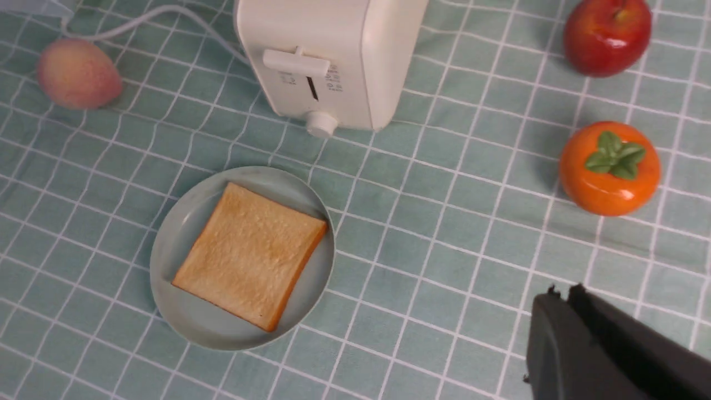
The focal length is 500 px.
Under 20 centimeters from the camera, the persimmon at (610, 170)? no
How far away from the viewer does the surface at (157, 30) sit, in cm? ~67.2 centimeters
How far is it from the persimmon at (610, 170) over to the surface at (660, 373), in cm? ~41.7 centimeters
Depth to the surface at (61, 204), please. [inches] ~23.4 inches
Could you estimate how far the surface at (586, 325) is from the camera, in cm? ~9.4 centimeters
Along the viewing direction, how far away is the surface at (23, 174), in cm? ~61.9 centimeters
